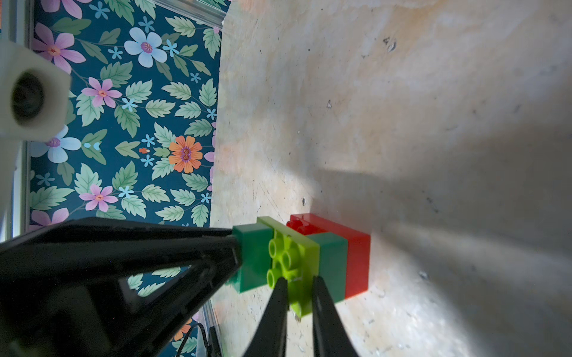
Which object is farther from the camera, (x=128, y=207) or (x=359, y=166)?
(x=128, y=207)

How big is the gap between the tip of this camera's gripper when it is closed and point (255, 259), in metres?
0.024

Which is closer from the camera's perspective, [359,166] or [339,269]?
[339,269]

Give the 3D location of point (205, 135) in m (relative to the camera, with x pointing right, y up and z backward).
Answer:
(-0.282, 0.112, -0.628)

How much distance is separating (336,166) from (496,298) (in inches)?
3.40

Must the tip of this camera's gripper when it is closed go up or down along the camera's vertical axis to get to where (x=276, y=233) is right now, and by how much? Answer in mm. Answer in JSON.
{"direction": "up", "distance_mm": 22}

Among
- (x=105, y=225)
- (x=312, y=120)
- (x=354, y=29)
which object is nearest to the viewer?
(x=105, y=225)

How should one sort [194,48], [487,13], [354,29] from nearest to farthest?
[487,13], [354,29], [194,48]

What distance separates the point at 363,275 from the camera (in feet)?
0.339

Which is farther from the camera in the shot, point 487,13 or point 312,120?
point 312,120

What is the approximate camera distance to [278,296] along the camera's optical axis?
0.071 meters

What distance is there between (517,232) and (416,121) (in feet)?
0.163

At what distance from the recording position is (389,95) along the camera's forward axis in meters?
0.101

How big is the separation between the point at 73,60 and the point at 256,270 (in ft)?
2.234

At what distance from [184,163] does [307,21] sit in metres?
0.569

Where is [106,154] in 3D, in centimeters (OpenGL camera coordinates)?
(-48.7, 4.5, -51.6)

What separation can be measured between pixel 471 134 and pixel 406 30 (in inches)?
2.20

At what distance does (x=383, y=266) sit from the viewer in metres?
0.101

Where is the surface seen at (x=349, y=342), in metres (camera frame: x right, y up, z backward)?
(0.016, -0.048, -0.061)

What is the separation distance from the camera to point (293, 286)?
80 mm

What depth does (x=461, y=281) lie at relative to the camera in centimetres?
7.4

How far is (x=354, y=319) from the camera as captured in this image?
0.375 ft

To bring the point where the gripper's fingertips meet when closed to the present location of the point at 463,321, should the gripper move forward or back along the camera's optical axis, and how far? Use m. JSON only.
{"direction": "back", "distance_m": 0.021}

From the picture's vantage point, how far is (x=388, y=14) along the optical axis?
0.103m

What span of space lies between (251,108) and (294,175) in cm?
13.8

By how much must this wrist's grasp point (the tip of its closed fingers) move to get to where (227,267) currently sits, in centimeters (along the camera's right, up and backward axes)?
(-3.4, 0.7, -0.4)

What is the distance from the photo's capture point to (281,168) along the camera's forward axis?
192mm
